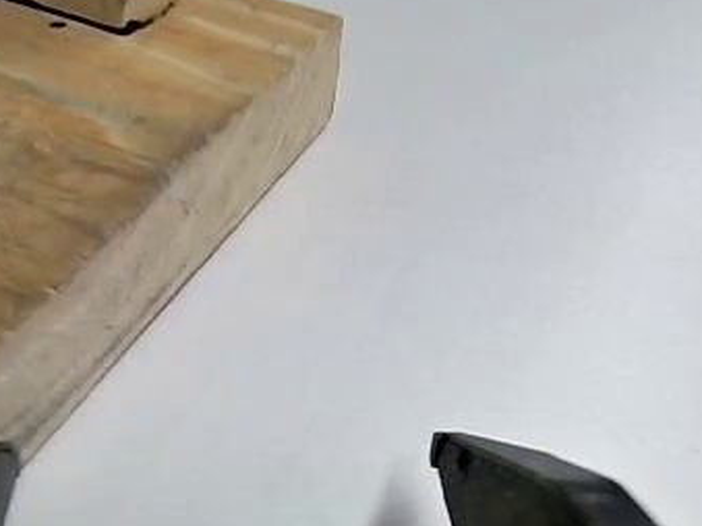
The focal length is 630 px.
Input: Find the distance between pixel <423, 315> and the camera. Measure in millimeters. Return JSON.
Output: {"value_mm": 145}
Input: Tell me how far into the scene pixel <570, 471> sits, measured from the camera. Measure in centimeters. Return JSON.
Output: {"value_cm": 7.7}
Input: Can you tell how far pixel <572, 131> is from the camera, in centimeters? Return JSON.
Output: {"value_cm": 19.8}
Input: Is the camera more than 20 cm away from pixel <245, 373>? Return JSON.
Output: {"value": false}
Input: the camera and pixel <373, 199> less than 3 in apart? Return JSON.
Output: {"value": false}
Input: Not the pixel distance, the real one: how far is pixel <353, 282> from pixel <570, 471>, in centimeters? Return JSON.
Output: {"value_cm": 8.0}
